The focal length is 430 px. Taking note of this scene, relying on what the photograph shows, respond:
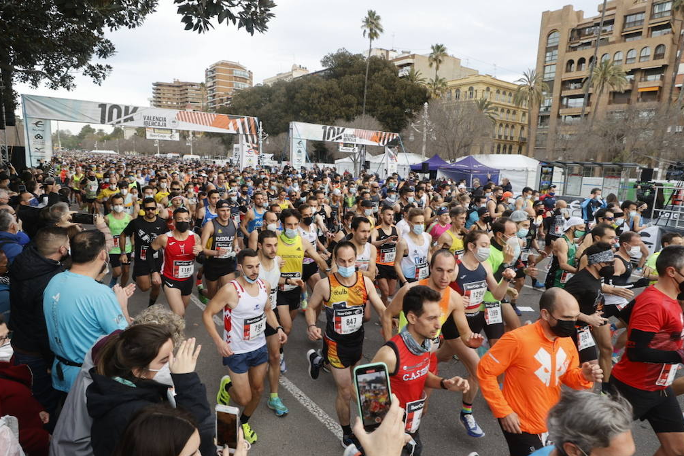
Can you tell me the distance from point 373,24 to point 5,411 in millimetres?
56468

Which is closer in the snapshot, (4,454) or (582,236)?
(4,454)

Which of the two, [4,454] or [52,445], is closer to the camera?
[4,454]

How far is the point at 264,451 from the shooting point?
3.92 m

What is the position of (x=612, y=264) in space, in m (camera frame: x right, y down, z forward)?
(2.95, 0.40, 4.56)

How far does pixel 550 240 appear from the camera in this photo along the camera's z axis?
31.1 ft

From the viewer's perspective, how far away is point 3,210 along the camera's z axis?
5.02m

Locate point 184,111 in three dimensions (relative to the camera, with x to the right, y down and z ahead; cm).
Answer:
(-718, -535, 1990)

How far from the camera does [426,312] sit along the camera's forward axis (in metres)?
2.98

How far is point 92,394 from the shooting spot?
211cm

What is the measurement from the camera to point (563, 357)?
10.1 ft

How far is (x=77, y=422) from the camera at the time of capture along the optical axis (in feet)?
8.12

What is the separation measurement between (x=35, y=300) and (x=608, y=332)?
5.44 metres

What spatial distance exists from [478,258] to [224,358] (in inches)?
119

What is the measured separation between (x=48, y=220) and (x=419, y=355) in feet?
17.6

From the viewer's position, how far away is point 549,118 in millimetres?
58410

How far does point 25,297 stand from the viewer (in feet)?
11.7

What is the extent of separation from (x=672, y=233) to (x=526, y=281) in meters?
4.08

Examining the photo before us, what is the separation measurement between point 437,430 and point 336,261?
2.00m

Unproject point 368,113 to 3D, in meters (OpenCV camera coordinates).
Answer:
(3.09, -13.21, 49.38)

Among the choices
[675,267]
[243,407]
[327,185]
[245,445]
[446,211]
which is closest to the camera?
[245,445]

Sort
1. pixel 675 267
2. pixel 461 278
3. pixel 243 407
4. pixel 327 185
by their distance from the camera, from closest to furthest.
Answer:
pixel 675 267 < pixel 243 407 < pixel 461 278 < pixel 327 185

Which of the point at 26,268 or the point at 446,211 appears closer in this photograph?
the point at 26,268
